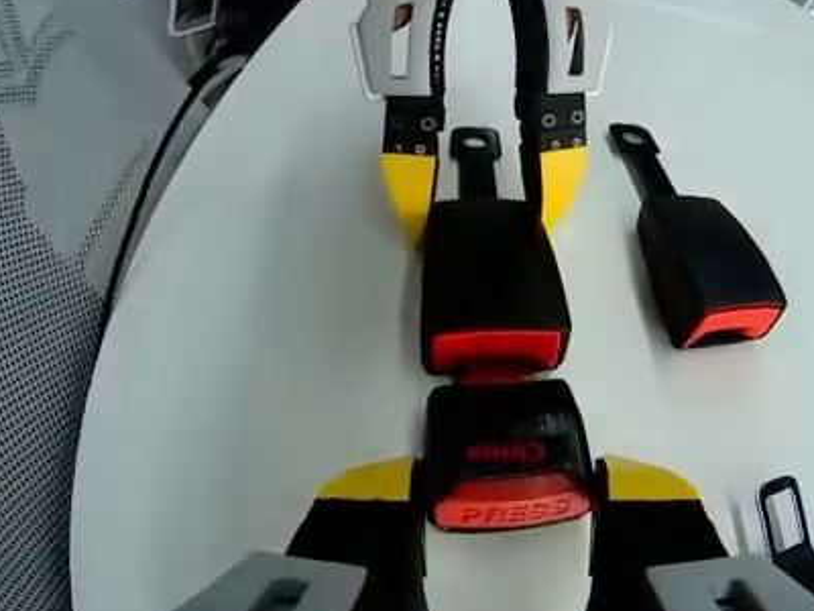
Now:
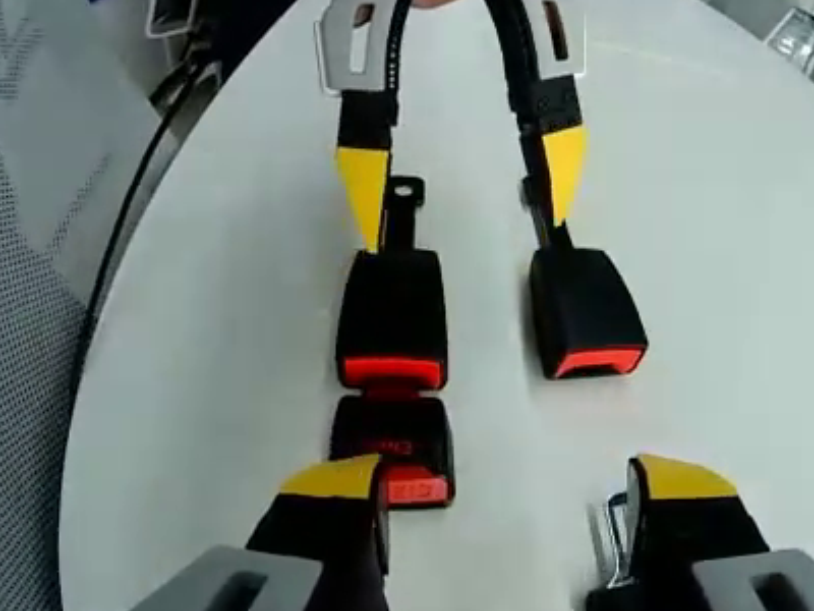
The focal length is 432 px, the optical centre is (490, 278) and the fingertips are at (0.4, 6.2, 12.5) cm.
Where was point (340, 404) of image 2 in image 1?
[435, 390]
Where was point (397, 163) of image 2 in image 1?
[462, 118]
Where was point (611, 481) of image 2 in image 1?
[763, 466]
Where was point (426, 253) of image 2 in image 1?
[520, 203]
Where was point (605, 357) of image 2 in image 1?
[740, 319]
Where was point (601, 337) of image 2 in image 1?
[735, 296]
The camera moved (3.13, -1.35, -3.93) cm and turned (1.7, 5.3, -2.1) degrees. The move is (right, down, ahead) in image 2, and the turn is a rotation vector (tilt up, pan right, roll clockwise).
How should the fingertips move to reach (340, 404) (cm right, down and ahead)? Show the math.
In image 1: (435, 390)
Lens distortion: too large to triangulate
Depth: about 16.2 cm
Right of the camera: about -6.0 cm
Down from the camera: about 5.1 cm
Offset = (right, down, depth) - fingertips = (-6.0, 5.1, 16.2) - (0.4, 6.2, 12.5) = (-6.4, -1.1, 3.7) cm
Between the fingers? no
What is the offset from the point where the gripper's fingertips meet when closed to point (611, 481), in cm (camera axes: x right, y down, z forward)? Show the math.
In image 1: (763, 466)
Lens distortion: too large to triangulate
Depth: about 18.3 cm
Right of the camera: about 5.7 cm
Down from the camera: about 9.7 cm
Offset = (right, down, depth) - fingertips = (5.7, 9.7, 18.3) - (0.4, 6.2, 12.5) = (5.3, 3.5, 5.8) cm
Between the fingers? no
